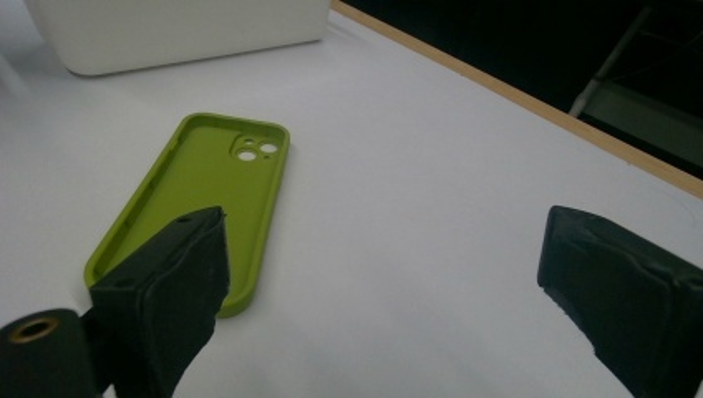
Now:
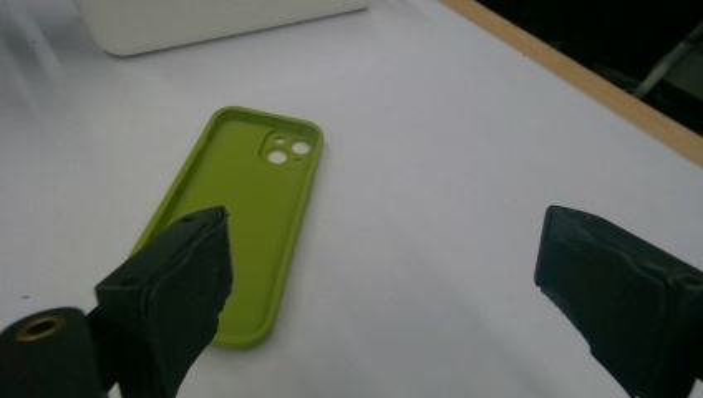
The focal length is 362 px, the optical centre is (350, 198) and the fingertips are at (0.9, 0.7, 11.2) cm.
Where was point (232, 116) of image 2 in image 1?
[201, 122]
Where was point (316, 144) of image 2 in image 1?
[283, 144]
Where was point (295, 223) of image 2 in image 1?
[269, 207]
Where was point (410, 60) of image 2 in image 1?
[364, 80]
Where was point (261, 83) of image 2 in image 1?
[226, 98]
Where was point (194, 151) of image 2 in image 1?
[165, 152]
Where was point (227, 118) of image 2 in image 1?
[196, 124]
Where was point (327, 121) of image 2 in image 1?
[292, 127]
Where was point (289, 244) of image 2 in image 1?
[264, 225]
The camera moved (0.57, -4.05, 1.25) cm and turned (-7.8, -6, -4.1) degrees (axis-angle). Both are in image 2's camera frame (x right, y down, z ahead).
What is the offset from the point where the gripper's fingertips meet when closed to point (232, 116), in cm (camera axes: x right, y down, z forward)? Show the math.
Same point in image 1: (201, 122)
Lens distortion: small
Without the rotation = (201, 122) rotated by (7.8, 6, 4.1) degrees = (246, 63)
Parallax in y = 63 - 116 = -53 px
Pixels from centre = 63 - 198 = -135 px
Depth = (focal length * move down - pixels from centre * move ahead) / parallax = (362 * (-4.05) - (-135) * 1.25) / (-53) = (-1466.1 - (-168.75)) / (-53) = -1297.35 / (-53) = 24.5 cm
Right of the camera = (x - centre x) * depth / focal length = (232 - 350) * 24.5 / 362 = -8.0 cm
Down from the camera = (y - centre y) * depth / focal length = (116 - 198) * 24.5 / 362 = -5.5 cm
Offset = (right, down, depth) - fingertips = (-8.0, -5.5, 24.5) - (0.9, 0.7, 11.2) = (-8.9, -6.2, 13.3) cm
Between the fingers? no
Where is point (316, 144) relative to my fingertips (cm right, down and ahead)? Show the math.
Same point in image 1: (283, 144)
Lens distortion: small
Without the rotation = (283, 144) rotated by (7.8, 6, 4.1) degrees = (326, 90)
Parallax in y = 90 - 144 = -54 px
Pixels from centre = 90 - 198 = -108 px
Depth = (focal length * move down - pixels from centre * move ahead) / parallax = (362 * (-4.05) - (-108) * 1.25) / (-54) = (-1466.1 - (-135)) / (-54) = -1331.1 / (-54) = 24.6 cm
Right of the camera = (x - centre x) * depth / focal length = (316 - 350) * 24.6 / 362 = -2.3 cm
Down from the camera = (y - centre y) * depth / focal length = (144 - 198) * 24.6 / 362 = -3.7 cm
Offset = (right, down, depth) - fingertips = (-2.3, -3.7, 24.6) - (0.9, 0.7, 11.2) = (-3.2, -4.4, 13.4) cm
Between the fingers? no
